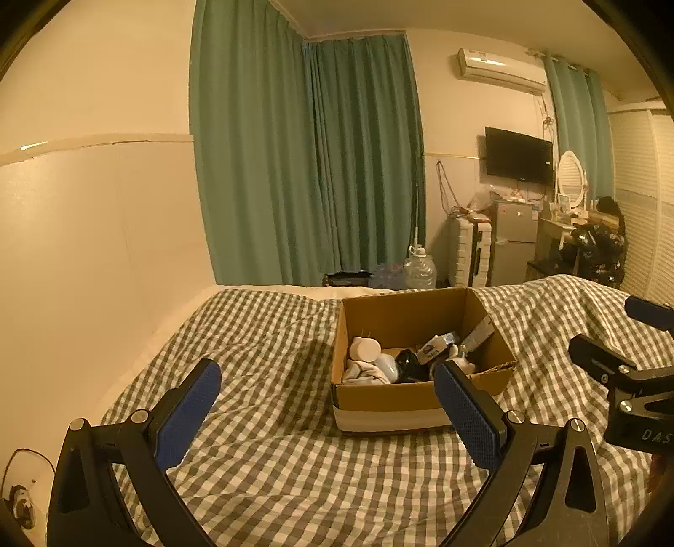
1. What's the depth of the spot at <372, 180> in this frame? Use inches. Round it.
Roughly 85 in
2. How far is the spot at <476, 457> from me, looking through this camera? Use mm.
Roughly 66 mm
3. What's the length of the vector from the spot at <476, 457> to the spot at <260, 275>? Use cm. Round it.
Roughly 131 cm
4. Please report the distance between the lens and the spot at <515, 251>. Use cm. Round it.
Roughly 163 cm
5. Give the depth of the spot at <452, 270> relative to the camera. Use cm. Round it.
Roughly 195 cm
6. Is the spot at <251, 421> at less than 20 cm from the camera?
No
